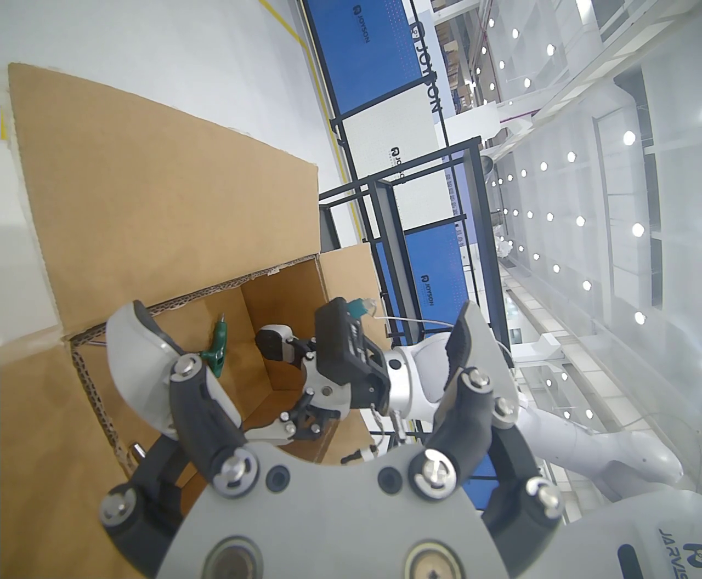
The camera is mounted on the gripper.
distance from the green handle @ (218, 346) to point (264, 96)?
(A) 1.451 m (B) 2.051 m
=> B
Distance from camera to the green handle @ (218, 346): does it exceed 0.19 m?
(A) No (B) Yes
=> B
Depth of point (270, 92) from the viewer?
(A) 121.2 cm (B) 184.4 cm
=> B
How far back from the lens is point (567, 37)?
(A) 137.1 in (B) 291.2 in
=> A
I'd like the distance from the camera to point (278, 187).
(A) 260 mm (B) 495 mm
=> A
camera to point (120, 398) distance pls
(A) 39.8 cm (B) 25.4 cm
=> B
